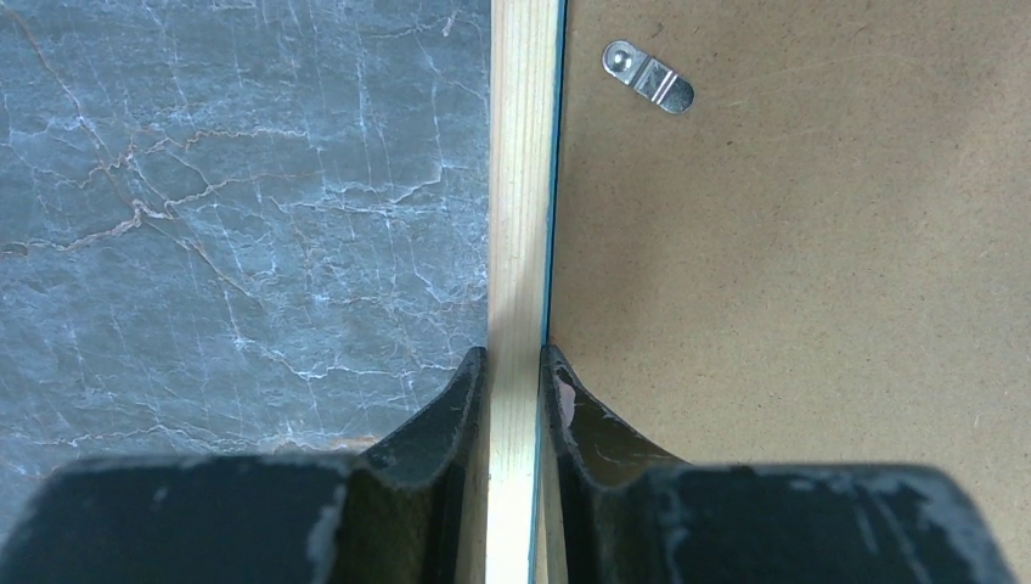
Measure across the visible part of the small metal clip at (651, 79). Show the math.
Actual span ~ 2.5 cm
Endpoints: (605, 49), (691, 104)
Apparent span = sqrt((691 - 605)**2 + (104 - 49)**2) = 102 px
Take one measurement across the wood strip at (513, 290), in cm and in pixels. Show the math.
Actual span ~ 1.6 cm
Endpoints: (489, 290), (546, 291)
Apparent span = sqrt((546 - 489)**2 + (291 - 290)**2) = 57 px
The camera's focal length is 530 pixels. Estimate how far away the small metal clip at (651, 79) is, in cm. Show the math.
Depth = focal length * actual span / apparent span = 530 * 2.5 / 102 = 13.0 cm
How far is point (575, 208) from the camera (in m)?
0.142
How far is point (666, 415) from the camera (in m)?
0.161
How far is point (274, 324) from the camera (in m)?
0.178
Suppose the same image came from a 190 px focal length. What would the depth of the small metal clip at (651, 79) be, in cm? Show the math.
Depth = focal length * actual span / apparent span = 190 * 2.5 / 102 = 4.7 cm
